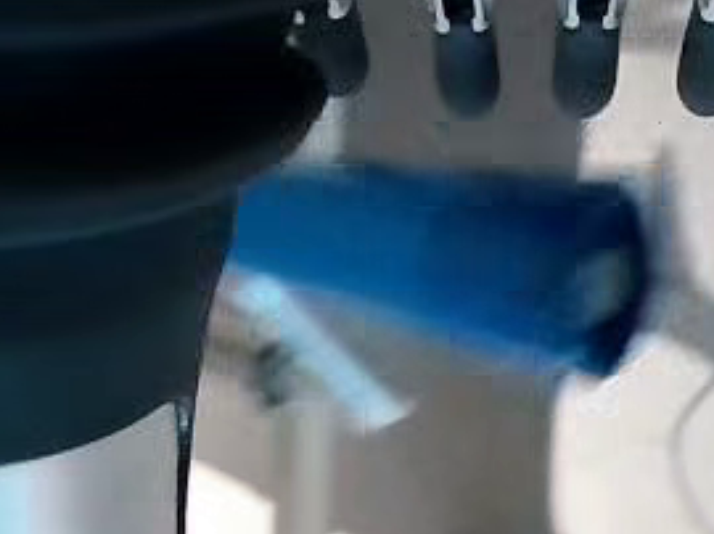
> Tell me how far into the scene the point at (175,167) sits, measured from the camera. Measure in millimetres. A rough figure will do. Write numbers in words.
Sixty-seven millimetres
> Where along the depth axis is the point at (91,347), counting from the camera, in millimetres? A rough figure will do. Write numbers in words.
Eighty-nine millimetres
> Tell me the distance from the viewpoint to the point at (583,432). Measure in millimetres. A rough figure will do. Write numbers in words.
Six hundred twenty-four millimetres
